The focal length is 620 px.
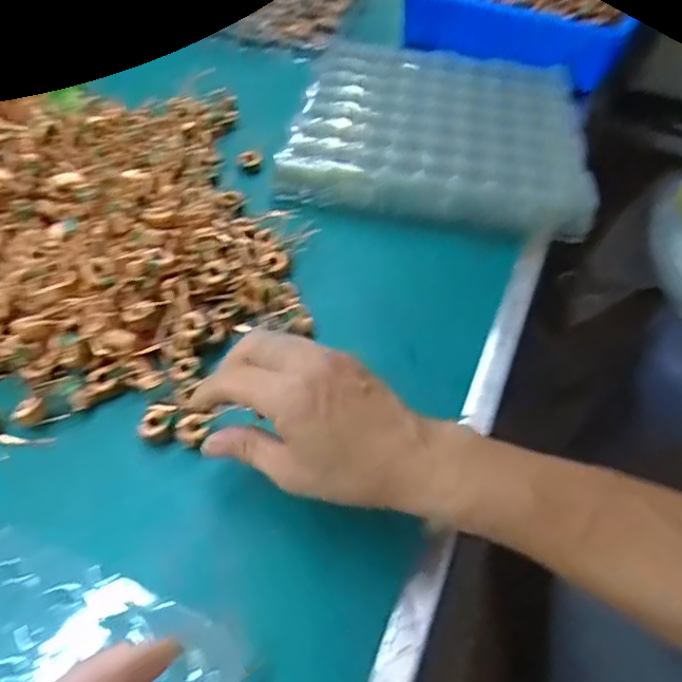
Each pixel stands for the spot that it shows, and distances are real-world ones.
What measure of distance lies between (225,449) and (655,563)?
0.776ft

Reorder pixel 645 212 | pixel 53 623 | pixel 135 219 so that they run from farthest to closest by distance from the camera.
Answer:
pixel 645 212, pixel 135 219, pixel 53 623

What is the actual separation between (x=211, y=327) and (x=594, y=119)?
89.8 centimetres

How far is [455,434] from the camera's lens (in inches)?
13.14

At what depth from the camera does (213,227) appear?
51.4 centimetres

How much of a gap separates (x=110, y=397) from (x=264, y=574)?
0.16 metres

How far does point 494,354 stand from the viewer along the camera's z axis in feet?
1.49

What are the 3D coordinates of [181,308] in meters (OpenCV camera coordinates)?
(-0.112, -0.023, 0.434)

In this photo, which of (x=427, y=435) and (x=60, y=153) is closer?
(x=427, y=435)

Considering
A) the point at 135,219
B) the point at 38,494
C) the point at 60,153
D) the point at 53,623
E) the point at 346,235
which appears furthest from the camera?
the point at 346,235

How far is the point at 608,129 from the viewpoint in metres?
1.03

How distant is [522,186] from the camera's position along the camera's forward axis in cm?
55.6

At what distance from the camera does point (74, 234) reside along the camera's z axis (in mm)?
450

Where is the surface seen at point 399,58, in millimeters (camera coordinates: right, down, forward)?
(66, -319, 700)

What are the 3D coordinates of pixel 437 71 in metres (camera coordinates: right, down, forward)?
(0.110, -0.307, 0.705)

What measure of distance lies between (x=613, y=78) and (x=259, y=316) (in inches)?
32.88

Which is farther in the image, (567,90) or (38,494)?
(567,90)

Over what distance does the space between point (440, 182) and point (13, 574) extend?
44.7cm

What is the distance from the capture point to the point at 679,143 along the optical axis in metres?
0.83

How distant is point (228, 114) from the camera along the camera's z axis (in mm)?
623

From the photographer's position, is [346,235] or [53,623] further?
[346,235]

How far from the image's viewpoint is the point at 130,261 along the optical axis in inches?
16.95

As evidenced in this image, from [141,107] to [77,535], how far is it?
0.44 m
